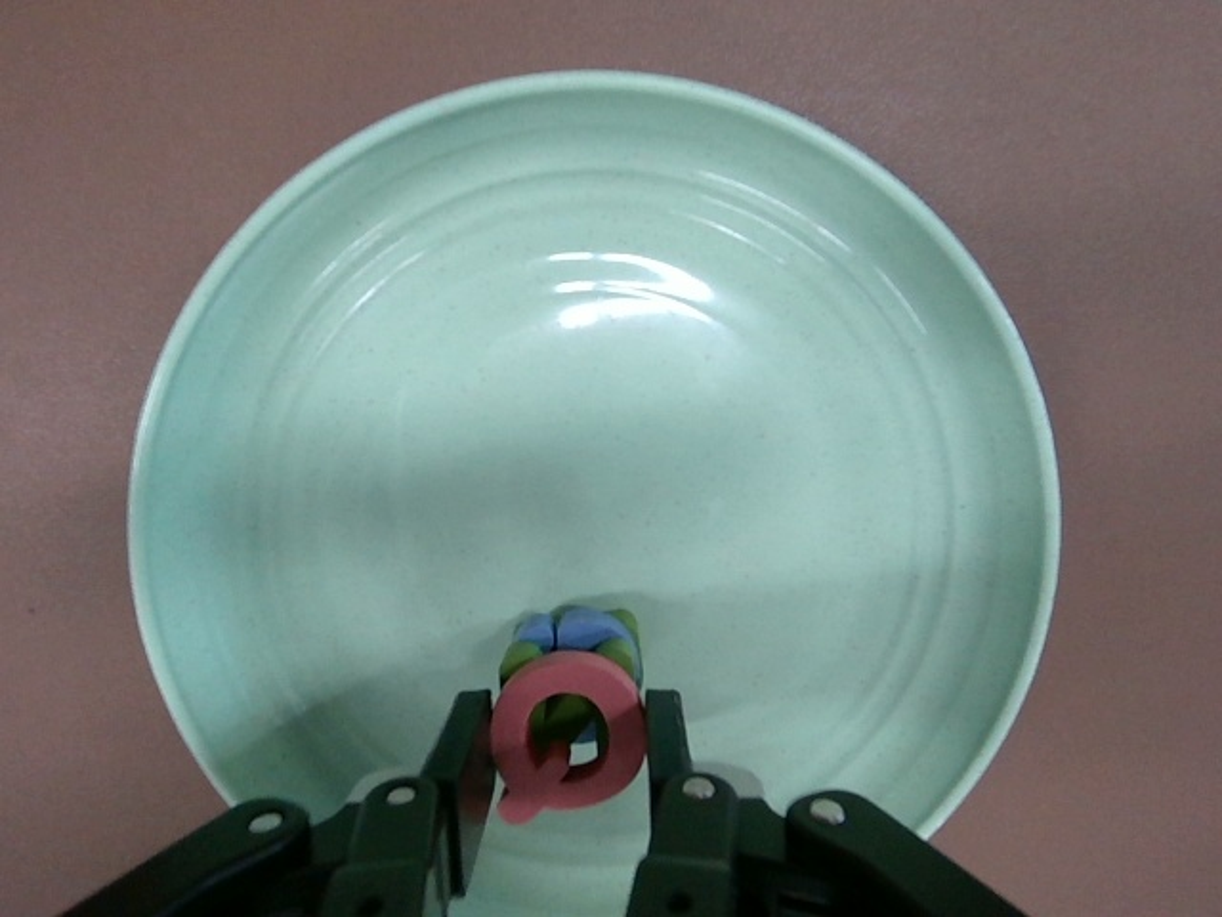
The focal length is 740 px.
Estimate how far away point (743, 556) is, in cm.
17.8
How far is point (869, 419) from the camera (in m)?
0.171
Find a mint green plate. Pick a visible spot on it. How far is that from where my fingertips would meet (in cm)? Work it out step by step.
Where the fingertips would meet: at (566, 730), depth ≈ 16.4 cm
Mint green plate: at (613, 339), depth ≈ 16.9 cm
Forward = object depth - fingertip depth = 16.9 - 16.4 = 0.5 cm
Right of the fingertips ≈ 1.0 cm
Down from the fingertips ≈ -8.8 cm
Total distance = sqrt(forward^2 + right^2 + down^2) = sqrt(0.5^2 + 1.0^2 + (-8.8)^2) = 8.9 cm
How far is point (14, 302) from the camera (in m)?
0.170
